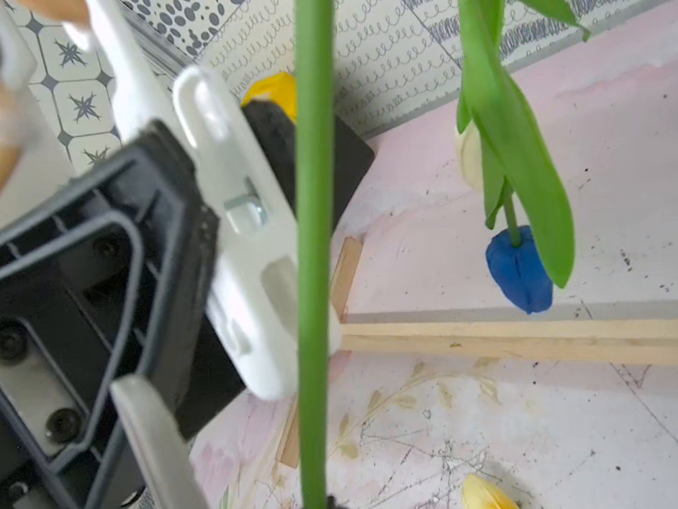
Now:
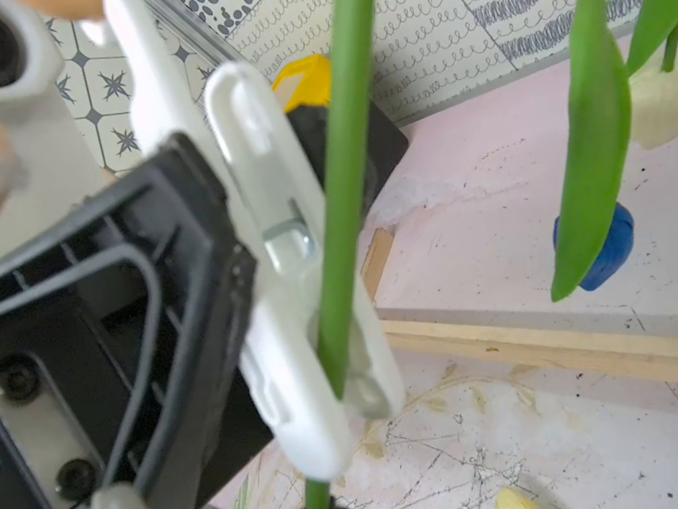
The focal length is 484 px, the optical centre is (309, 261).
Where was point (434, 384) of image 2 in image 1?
[404, 382]
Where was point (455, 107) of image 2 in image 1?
[417, 119]
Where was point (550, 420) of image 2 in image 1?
[511, 408]
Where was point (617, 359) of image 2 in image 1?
[565, 344]
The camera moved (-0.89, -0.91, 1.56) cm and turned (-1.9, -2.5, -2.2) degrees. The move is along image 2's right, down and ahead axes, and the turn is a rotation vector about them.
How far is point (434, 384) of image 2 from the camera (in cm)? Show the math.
Same point in image 1: (404, 382)
Lens distortion: small, but non-square pixels can throw off triangulation
Depth ≈ 45.4 cm
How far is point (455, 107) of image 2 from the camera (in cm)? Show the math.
Same point in image 1: (417, 119)
Lens distortion: small, but non-square pixels can throw off triangulation
Depth ≈ 65.2 cm
